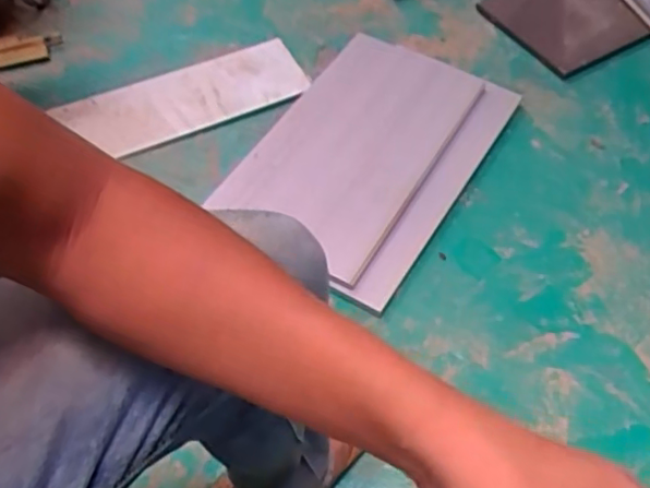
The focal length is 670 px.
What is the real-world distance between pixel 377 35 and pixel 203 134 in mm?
491

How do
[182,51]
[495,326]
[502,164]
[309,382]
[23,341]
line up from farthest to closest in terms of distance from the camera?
[182,51], [502,164], [495,326], [23,341], [309,382]

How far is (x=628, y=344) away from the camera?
3.423 ft

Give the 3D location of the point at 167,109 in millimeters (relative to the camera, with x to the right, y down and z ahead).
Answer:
(-315, -270, 1380)

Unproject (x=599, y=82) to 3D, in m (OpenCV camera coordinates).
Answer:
(0.606, -0.357, 1.426)

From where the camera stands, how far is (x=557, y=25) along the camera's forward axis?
150.5 cm

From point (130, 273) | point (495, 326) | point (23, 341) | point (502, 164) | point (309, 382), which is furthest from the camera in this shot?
point (502, 164)

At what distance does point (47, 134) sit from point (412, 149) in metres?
0.937

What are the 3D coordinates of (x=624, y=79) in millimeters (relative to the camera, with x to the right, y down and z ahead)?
(661, -364, 1420)

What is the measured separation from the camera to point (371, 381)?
33.6cm

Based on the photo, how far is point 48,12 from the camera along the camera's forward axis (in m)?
1.523

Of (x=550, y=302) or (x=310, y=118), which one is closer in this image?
(x=550, y=302)

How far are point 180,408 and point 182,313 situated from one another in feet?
0.347

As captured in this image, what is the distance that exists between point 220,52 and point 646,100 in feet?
3.023

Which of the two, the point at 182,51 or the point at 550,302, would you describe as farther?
the point at 182,51

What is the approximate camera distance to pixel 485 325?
1053 millimetres

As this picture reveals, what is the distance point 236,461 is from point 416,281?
572 mm

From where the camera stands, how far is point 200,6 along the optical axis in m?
1.591

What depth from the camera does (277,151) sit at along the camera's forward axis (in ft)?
4.184

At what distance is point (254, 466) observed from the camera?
25.27 inches

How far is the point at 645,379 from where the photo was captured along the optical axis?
0.992 metres

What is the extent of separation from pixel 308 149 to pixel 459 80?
37.7 cm

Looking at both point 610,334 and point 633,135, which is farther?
point 633,135
